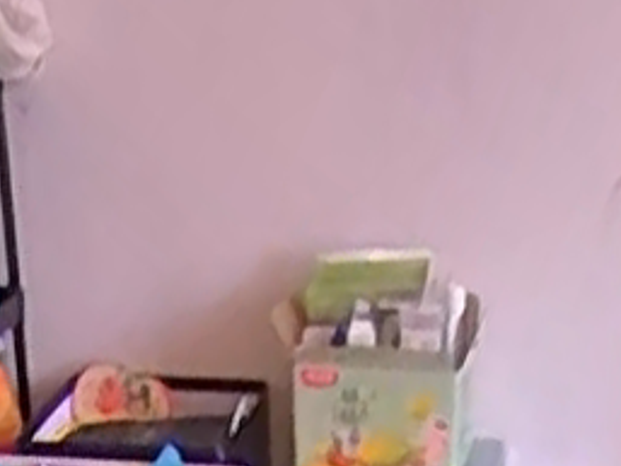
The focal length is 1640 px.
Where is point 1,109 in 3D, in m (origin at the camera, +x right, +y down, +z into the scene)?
(-0.293, -0.117, 1.540)

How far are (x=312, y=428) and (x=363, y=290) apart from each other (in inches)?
5.21

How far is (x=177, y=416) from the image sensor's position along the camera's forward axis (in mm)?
1560

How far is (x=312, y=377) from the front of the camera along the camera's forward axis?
147.4 centimetres

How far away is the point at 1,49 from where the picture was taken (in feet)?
4.700

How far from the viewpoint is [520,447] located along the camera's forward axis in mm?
1791

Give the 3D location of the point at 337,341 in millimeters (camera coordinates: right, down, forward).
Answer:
(24, 97, 1466)

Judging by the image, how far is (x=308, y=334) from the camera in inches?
58.63

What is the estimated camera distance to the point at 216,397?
5.120 ft

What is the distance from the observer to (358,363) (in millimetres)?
1451

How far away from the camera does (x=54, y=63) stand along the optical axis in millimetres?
1526

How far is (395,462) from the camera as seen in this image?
56.83 inches

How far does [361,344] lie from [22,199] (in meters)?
0.403

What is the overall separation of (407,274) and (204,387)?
0.798ft

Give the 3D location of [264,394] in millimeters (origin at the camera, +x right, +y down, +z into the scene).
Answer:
(-42, 150, 1514)
